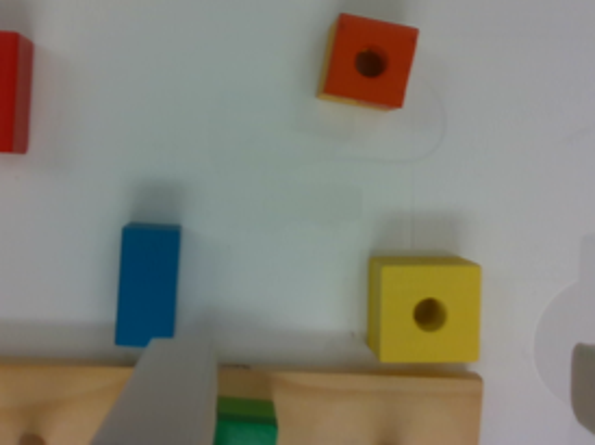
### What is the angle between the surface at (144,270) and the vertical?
89°

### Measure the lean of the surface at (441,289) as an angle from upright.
89°

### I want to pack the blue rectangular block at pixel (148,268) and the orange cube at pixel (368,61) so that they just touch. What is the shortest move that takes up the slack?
9.5 cm

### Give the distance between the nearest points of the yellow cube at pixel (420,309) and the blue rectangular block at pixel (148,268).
10.0 cm

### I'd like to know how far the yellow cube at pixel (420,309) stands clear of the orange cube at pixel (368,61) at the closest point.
7.8 cm

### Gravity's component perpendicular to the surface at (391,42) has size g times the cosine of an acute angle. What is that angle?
2°

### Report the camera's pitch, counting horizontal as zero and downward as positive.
82°

